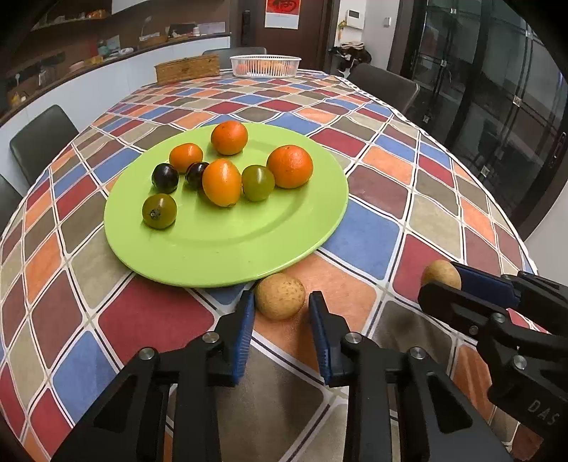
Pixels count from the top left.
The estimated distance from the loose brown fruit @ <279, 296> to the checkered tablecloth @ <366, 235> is four inches.
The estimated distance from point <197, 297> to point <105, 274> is three inches.
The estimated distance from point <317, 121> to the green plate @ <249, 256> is twelve inches.
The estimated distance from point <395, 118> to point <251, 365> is twenty-two inches.
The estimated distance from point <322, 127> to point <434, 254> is ten inches.
